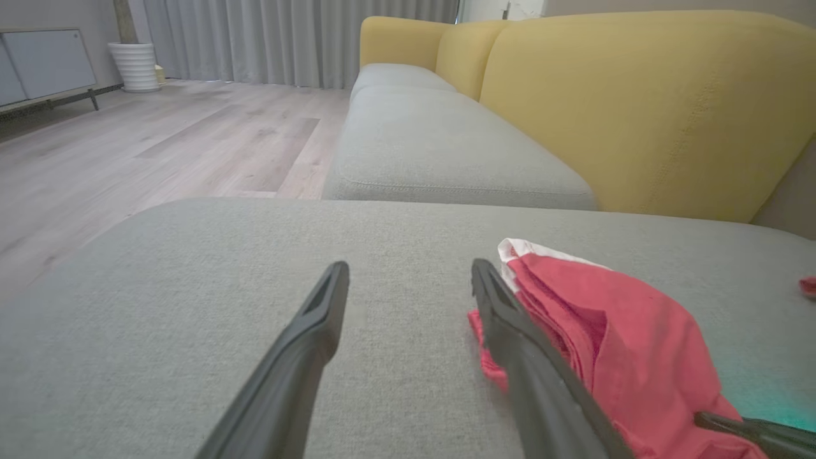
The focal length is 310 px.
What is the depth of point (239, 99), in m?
2.557
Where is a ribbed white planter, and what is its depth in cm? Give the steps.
Position in the image: (134, 56)
Opposite edges: (118, 69), (155, 63)
Apparent size = √((155 − 118)² + (69 − 63)²) = 37 px
Real size ≈ 28.2 cm
Depth = focal length × real size / apparent size = 310 × 28.2 / 37 = 236.3 cm
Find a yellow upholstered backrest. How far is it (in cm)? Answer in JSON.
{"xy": [468, 39], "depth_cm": 167.1}
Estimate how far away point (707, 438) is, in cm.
16.4
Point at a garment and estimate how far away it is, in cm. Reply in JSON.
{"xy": [625, 335], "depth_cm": 19.1}
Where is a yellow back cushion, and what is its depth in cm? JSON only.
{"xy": [664, 96], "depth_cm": 54.0}
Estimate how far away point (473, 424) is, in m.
0.180
